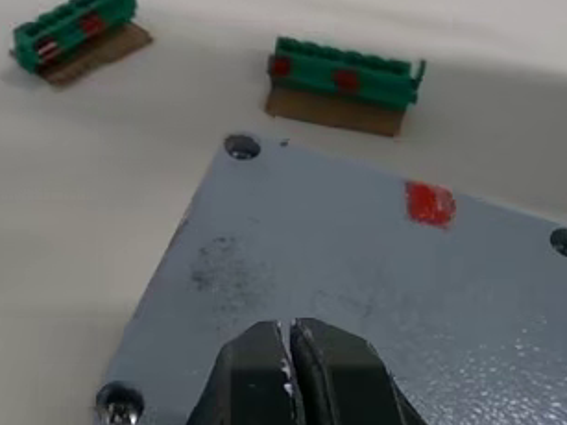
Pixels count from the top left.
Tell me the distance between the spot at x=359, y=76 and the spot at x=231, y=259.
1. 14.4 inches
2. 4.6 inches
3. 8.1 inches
2
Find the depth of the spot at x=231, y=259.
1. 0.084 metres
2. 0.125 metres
2
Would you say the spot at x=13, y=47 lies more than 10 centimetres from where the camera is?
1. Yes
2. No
1
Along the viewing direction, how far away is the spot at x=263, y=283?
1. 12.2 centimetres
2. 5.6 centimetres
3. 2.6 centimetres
1
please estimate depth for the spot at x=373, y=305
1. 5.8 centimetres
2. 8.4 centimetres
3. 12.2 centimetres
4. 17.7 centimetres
3
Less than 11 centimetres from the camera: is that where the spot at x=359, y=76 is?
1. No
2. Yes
1
